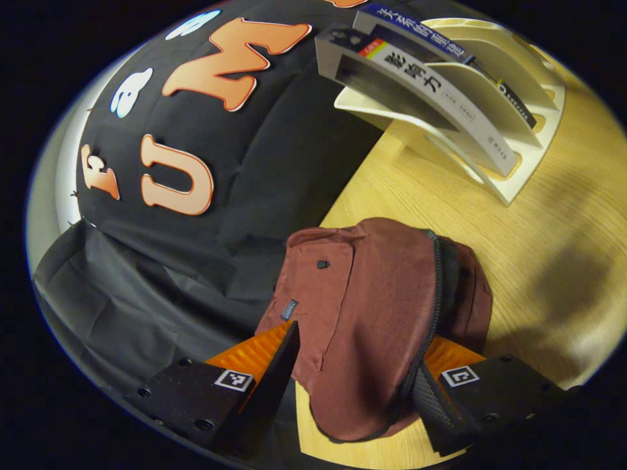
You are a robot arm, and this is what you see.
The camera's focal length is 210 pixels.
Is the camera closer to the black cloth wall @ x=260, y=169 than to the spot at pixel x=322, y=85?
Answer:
No
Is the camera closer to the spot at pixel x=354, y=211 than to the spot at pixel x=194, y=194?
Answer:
Yes
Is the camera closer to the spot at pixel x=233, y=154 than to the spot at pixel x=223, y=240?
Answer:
Yes
